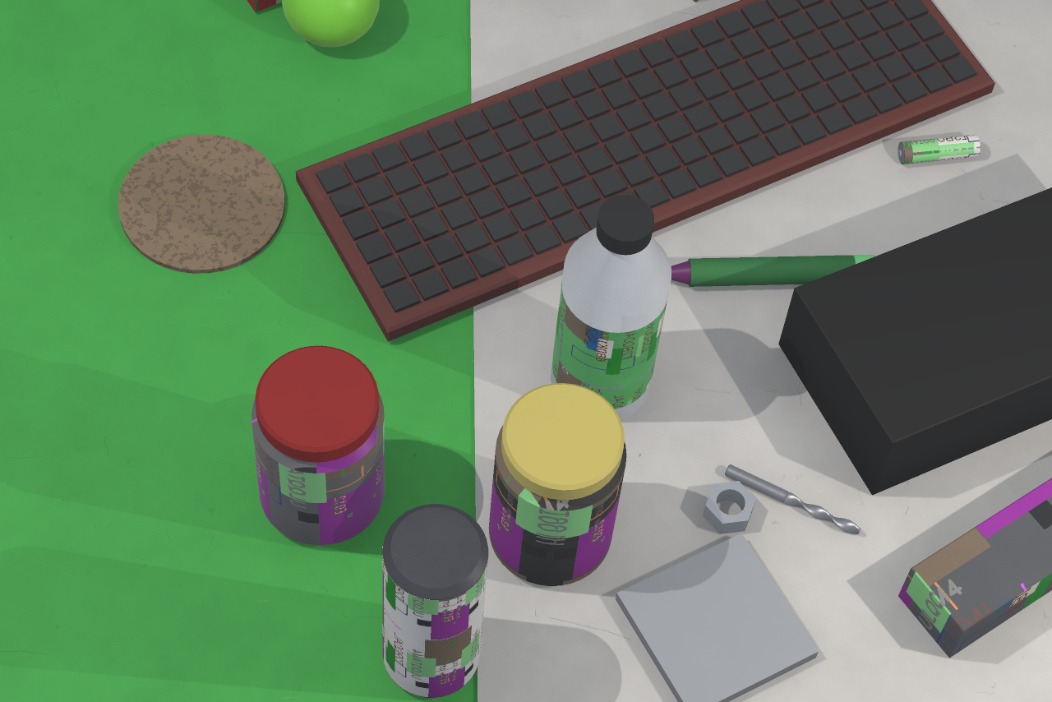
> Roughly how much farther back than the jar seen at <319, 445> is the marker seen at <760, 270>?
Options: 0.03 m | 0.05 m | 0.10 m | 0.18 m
0.18 m
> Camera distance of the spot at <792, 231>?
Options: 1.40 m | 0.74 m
1.40 m
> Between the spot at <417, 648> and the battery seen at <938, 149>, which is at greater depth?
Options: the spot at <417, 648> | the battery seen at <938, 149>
the battery seen at <938, 149>
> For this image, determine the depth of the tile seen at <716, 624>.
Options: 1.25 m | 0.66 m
1.25 m
